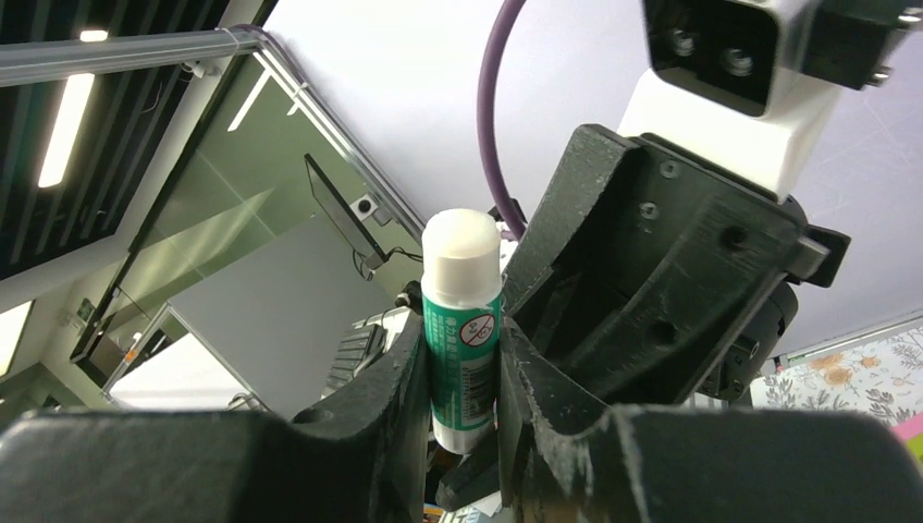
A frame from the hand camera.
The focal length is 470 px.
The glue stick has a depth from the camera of 10.5 cm.
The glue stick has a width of 1.8 cm.
